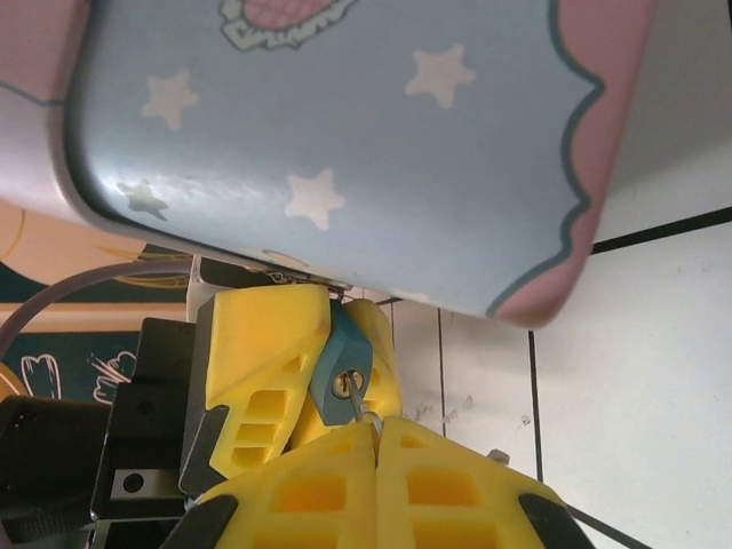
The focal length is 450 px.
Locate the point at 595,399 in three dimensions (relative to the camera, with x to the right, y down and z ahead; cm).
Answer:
(8.4, 4.4, 16.4)

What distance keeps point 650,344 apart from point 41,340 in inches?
30.70

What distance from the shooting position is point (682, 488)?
0.429 ft

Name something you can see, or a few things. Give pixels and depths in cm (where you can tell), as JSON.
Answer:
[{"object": "key", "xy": [366, 410]}, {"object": "small bluish padlock", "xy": [347, 368], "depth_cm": 11.2}]

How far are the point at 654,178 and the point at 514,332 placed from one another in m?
0.10

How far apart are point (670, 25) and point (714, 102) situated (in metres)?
0.03

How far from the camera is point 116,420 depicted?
15.5 cm

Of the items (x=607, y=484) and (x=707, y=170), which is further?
(x=607, y=484)

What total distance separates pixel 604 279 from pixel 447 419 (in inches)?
6.17

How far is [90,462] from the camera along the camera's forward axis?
0.657 ft

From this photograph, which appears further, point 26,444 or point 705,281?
point 26,444

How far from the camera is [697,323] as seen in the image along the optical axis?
127 mm

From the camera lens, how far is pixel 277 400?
120 millimetres

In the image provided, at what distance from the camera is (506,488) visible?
0.06m

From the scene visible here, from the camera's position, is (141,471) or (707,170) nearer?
(707,170)

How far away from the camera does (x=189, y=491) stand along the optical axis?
0.432 ft

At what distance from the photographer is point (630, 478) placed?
14.9 centimetres

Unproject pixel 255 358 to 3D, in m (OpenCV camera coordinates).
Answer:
(-0.027, 0.020, 0.113)
